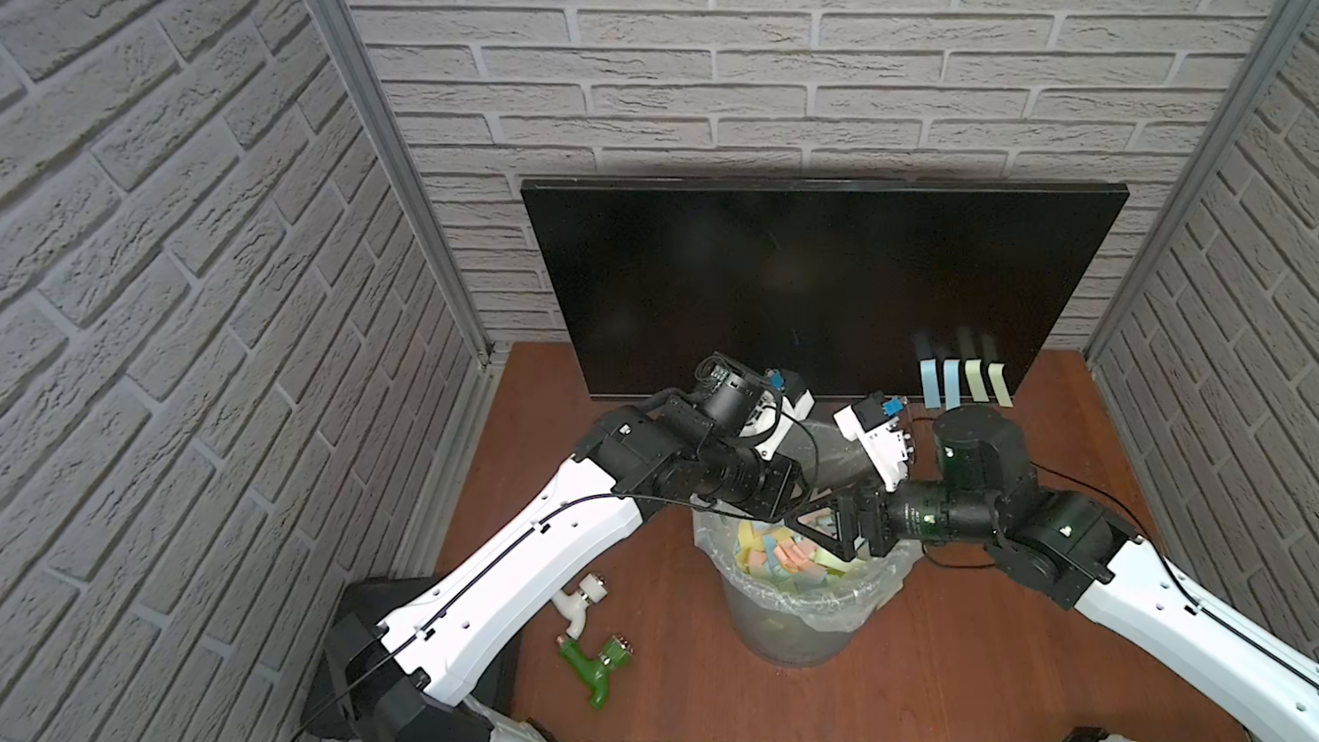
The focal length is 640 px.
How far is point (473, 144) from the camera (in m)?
0.95
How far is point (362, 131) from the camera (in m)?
0.90
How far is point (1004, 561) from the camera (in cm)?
53.0
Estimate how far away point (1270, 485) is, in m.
0.84
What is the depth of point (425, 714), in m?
0.39
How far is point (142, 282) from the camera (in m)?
0.56
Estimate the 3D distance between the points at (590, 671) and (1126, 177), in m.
1.06
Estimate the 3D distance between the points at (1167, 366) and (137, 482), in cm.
132.2
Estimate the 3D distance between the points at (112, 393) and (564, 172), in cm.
61.7
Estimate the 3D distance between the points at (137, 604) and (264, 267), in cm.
35.9
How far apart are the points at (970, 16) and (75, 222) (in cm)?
93.5
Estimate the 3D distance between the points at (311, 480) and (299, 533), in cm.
6.5
